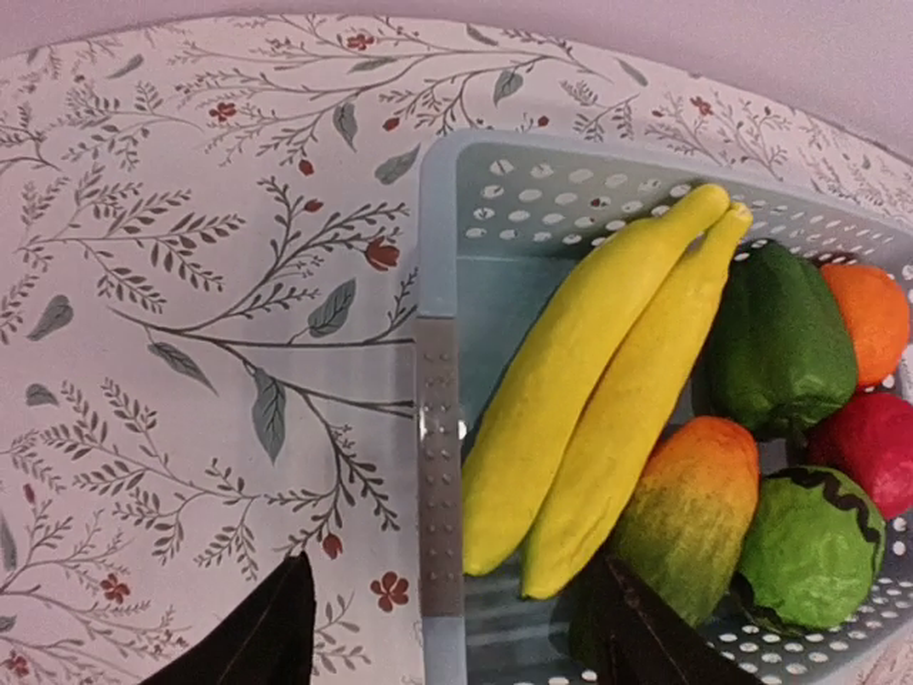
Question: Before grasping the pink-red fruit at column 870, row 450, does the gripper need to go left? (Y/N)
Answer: N

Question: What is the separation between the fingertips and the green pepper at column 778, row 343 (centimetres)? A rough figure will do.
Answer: 17

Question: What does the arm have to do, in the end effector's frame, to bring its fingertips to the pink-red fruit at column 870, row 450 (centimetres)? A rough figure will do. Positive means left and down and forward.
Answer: (-20, 4, 7)

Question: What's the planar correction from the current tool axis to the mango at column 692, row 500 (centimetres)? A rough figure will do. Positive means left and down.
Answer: (-9, 4)

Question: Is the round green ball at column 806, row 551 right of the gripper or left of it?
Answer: right

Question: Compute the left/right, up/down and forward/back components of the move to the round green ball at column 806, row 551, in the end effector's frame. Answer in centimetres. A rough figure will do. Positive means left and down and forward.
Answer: (-14, 5, 3)

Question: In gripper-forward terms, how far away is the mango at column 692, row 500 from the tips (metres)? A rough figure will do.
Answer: 0.06

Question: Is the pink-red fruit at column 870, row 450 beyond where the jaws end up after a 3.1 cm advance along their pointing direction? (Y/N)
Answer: Y

